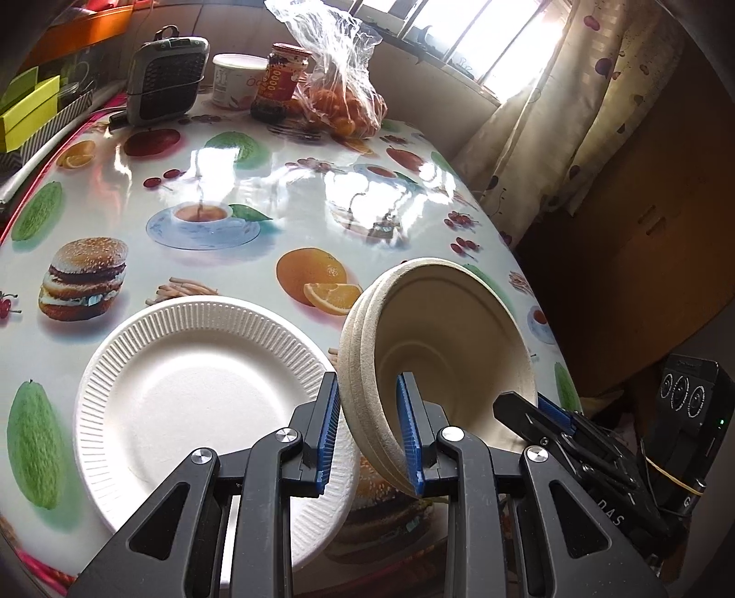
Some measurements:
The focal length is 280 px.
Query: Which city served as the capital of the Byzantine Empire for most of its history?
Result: Constantinople served as the capital of the Byzantine Empire for most of its history.
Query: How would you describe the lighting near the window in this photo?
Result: The window is very bright and overexposed, and its light produces glare on the glossy tablecloth.
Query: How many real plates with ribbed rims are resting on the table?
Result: One plate
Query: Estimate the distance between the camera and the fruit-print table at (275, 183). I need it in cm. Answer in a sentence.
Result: In this image, the depth of the fruit-print table at (275, 183) is roughly 28.4 cm.
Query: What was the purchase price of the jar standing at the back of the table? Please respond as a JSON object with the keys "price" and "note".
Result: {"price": null, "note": "The price of the jar cannot be determined from the photo."}
